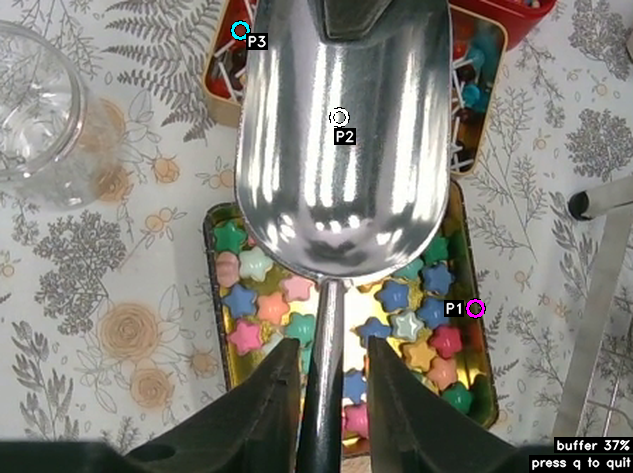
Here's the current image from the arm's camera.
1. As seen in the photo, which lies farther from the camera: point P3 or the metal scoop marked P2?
point P3
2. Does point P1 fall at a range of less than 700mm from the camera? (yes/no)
yes
